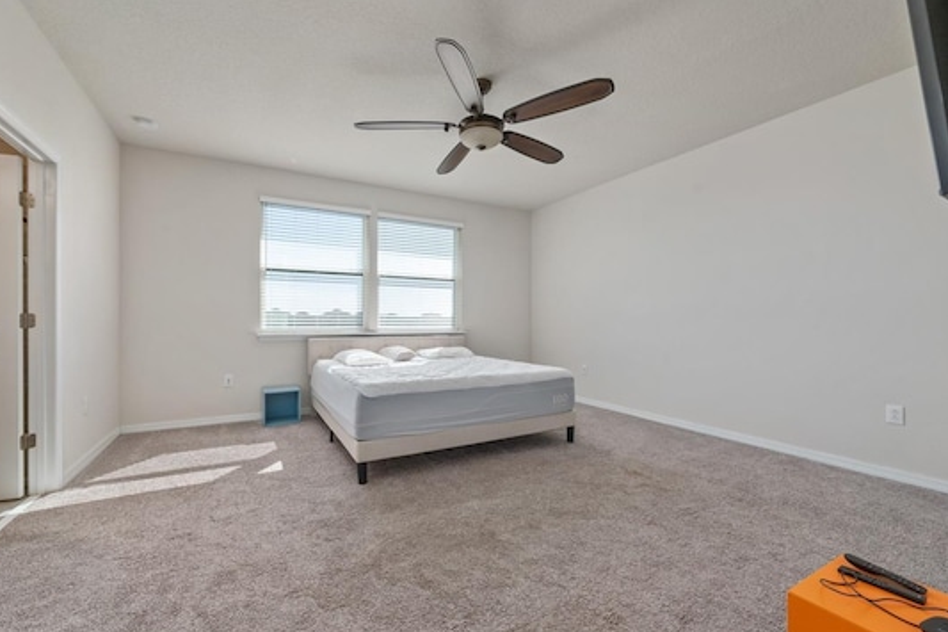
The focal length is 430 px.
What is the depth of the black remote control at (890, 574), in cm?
108.0
